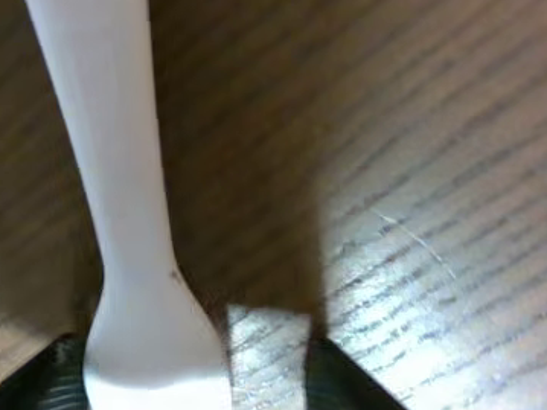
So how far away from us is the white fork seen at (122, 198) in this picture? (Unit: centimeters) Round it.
8 cm
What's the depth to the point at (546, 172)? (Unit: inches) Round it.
3 in
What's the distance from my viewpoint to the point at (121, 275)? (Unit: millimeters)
82 mm
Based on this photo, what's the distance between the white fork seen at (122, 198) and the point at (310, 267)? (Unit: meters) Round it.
0.04 m
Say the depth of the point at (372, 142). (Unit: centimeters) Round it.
8 cm
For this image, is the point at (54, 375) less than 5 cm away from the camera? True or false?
False
